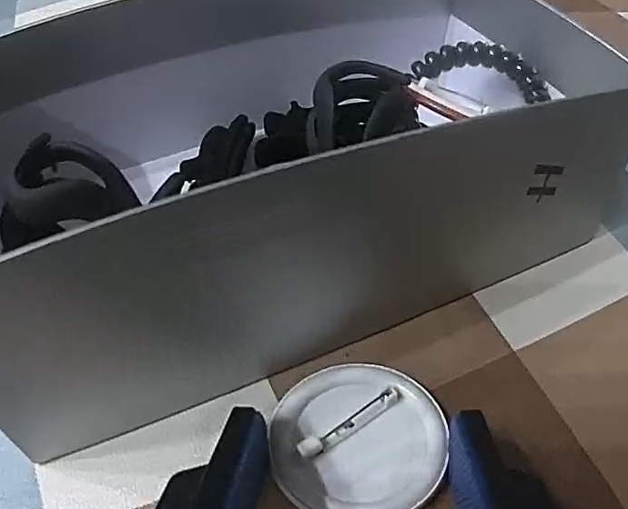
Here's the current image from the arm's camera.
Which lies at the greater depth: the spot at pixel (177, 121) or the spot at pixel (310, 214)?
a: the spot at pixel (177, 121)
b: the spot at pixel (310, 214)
a: the spot at pixel (177, 121)
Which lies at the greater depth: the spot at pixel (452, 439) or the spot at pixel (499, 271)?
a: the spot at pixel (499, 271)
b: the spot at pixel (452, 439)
a: the spot at pixel (499, 271)
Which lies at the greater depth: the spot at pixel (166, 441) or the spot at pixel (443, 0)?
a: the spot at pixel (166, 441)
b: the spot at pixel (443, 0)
b: the spot at pixel (443, 0)
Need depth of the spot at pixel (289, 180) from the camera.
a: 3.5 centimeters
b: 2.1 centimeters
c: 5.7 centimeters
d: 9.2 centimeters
d: 9.2 centimeters
